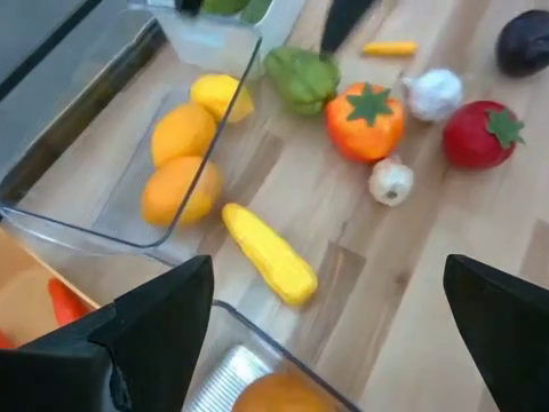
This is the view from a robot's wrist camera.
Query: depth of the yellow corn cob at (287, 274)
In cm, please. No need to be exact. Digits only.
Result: 32
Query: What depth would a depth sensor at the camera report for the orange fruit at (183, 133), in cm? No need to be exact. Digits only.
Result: 36
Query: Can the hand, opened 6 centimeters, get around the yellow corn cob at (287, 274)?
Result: Yep.
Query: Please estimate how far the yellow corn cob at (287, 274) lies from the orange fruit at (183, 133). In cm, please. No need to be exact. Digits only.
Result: 17
